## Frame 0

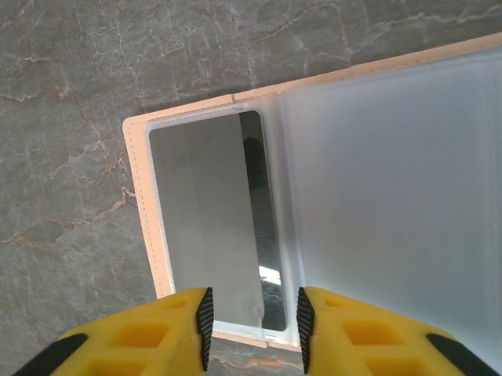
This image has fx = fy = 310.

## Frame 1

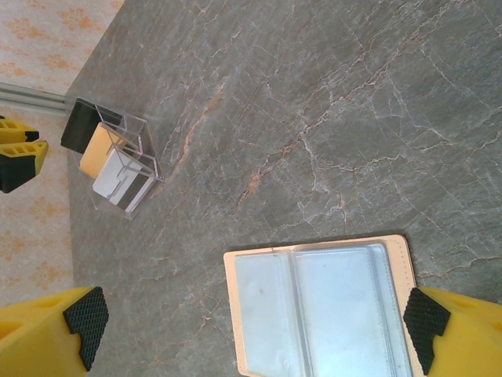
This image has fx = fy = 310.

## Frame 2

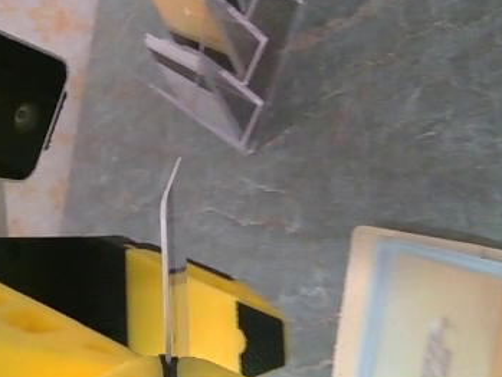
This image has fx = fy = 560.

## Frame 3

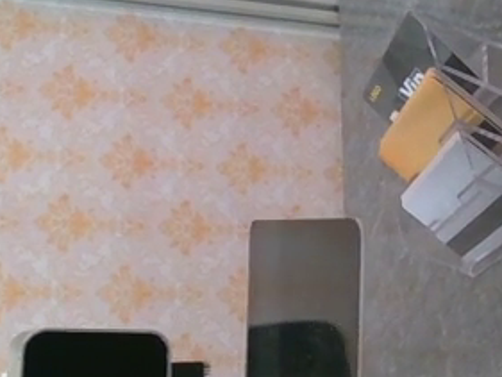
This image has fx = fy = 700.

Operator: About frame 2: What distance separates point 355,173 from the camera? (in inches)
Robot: 10.6 inches
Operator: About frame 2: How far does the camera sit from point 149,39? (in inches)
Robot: 14.4 inches
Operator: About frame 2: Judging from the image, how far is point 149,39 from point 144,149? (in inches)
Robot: 4.8 inches
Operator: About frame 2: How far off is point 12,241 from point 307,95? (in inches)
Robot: 7.3 inches
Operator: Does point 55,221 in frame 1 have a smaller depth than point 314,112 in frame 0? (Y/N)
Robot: N
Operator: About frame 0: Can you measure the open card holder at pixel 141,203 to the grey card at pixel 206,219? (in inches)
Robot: 1.6 inches
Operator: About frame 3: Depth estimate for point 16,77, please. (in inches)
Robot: 30.8 inches
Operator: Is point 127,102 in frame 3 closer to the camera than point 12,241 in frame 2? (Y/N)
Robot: N
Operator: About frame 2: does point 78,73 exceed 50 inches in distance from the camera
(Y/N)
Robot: N
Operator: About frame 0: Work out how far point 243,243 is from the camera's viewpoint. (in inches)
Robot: 4.8 inches
